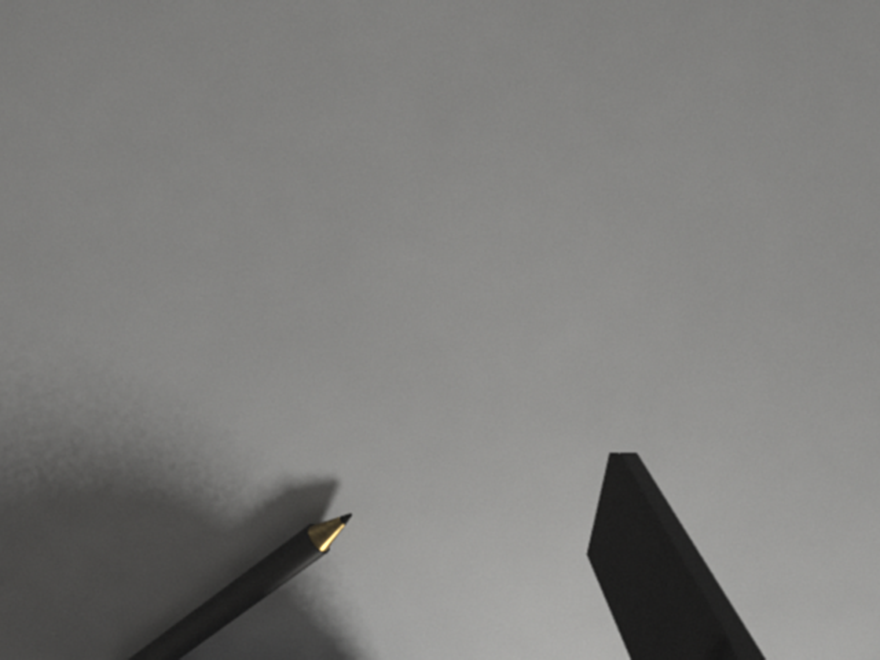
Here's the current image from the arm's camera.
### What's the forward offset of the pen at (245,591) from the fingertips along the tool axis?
~48 mm

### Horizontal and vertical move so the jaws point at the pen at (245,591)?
16 mm left / 70 mm down

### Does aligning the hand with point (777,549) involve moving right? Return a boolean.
True

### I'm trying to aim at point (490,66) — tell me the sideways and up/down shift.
39 mm right / 60 mm up

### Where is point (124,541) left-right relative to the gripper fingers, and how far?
49 mm left

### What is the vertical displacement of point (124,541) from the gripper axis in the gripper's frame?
60 mm down

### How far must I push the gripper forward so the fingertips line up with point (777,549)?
~56 mm

